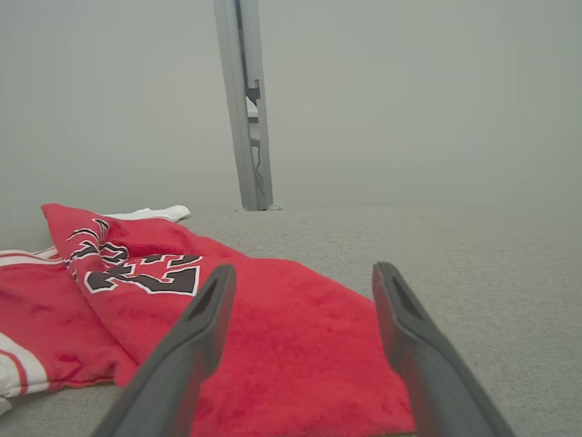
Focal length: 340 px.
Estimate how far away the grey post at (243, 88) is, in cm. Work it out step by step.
Physical span: about 6.8 cm
Opposite edges: (226, 90), (261, 87)
Apparent span = sqrt((261 - 226)^2 + (90 - 87)^2) = 35 px
Depth = focal length * physical span / apparent span = 340 * 6.8 / 35 = 66.1 cm
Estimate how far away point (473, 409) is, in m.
0.061
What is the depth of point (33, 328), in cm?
24.8
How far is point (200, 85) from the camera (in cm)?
64.4
